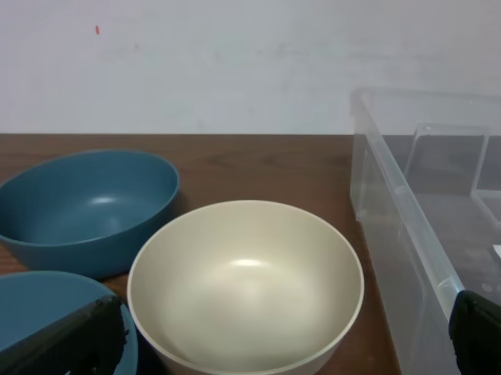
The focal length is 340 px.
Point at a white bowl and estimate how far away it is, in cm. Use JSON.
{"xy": [247, 274], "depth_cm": 32.9}
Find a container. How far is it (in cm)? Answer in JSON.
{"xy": [481, 168], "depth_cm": 45.2}
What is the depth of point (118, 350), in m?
0.092
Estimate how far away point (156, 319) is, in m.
0.253
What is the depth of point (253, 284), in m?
0.320
